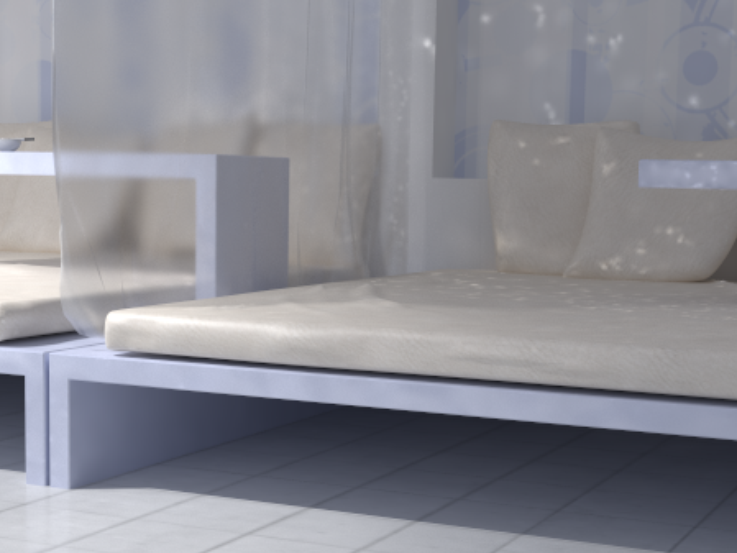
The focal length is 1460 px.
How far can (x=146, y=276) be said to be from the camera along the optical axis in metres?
3.60

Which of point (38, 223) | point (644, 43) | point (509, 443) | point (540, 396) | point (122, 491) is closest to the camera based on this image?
point (540, 396)

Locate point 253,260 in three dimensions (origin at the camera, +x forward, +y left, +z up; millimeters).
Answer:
(3966, 312, 43)

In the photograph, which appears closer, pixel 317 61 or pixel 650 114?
pixel 317 61

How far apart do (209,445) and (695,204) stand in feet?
5.50

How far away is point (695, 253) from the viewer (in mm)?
4307

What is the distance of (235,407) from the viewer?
12.6ft

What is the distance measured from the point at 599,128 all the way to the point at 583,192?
0.68 ft

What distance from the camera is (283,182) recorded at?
13.6ft

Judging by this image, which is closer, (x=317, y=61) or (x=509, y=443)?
(x=509, y=443)

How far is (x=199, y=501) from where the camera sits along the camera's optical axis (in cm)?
309

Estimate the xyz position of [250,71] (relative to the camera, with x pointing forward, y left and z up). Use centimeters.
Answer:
(393, 32, 55)

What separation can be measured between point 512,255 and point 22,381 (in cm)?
168

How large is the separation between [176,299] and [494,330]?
1118 millimetres

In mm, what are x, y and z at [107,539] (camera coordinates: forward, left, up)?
(2755, 498, -501)

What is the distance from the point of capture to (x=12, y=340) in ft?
11.2

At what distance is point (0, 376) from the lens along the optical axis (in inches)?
195

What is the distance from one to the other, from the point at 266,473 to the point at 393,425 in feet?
2.51

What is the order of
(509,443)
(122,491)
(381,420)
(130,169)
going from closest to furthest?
(122,491), (130,169), (509,443), (381,420)

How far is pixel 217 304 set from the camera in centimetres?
333

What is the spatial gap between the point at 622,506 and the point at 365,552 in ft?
2.31

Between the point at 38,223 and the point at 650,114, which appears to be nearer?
the point at 650,114

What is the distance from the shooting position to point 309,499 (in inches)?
123
